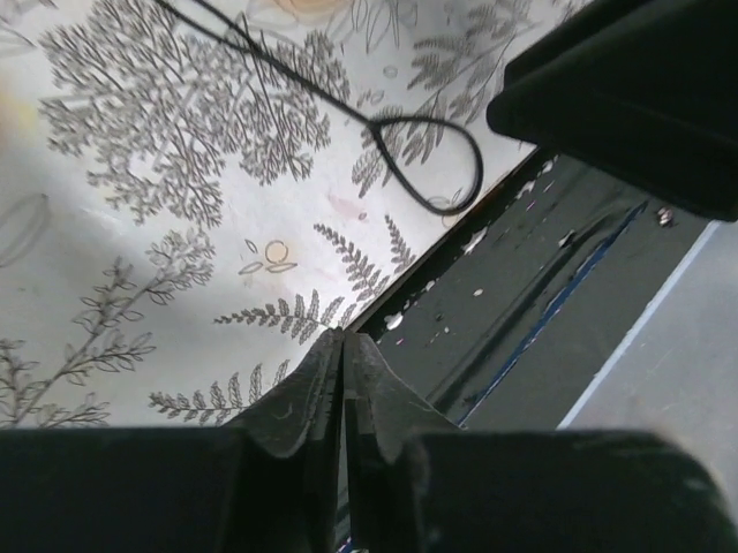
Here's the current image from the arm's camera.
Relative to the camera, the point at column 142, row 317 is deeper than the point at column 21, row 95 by 2.3 cm.
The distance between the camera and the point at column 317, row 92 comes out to 15.3 cm.
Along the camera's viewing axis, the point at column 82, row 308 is 12.6 cm out.
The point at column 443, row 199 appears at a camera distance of 19.0 cm.
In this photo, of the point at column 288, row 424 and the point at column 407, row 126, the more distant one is the point at column 407, row 126.
